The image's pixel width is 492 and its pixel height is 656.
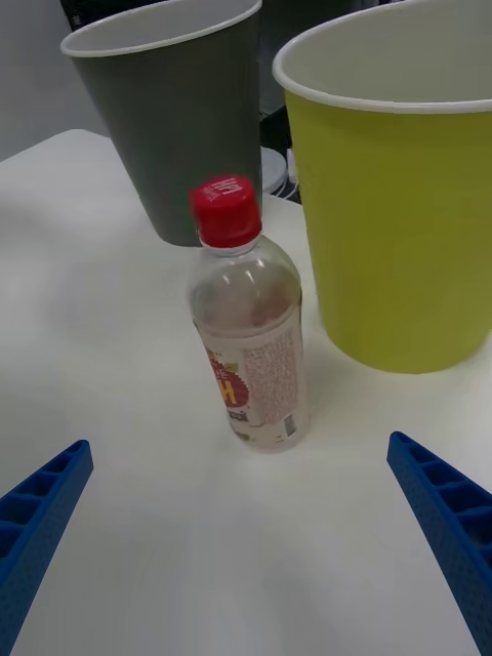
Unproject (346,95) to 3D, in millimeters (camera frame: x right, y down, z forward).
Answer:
(82, -185, 313)

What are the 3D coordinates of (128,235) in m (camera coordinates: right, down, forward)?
(-0.161, -0.137, 0.574)

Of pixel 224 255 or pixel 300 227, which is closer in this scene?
pixel 224 255

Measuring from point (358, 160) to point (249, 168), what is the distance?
0.943 ft

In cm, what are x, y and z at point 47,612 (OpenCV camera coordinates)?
(-12.9, 18.7, 26.5)

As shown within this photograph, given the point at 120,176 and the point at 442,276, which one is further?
the point at 120,176

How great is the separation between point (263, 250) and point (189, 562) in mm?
217

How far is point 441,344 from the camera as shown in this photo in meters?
0.31

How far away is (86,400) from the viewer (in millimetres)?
387

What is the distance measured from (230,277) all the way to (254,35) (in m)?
0.32

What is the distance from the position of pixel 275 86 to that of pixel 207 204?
2.83 meters

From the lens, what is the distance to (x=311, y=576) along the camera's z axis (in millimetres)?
259

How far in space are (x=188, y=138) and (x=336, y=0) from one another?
2.80 meters

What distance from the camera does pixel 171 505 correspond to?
0.999 ft

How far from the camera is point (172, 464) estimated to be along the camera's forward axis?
1.076ft

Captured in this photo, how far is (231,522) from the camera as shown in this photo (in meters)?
0.29

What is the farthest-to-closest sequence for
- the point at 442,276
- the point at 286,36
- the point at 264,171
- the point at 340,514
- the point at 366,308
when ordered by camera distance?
the point at 286,36 > the point at 264,171 > the point at 366,308 > the point at 340,514 > the point at 442,276

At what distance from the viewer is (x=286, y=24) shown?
237.2cm

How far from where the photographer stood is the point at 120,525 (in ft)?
0.98

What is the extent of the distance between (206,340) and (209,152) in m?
0.28

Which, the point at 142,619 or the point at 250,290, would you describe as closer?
the point at 250,290

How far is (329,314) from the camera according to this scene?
1.180 ft

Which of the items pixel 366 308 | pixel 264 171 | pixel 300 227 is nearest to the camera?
pixel 366 308
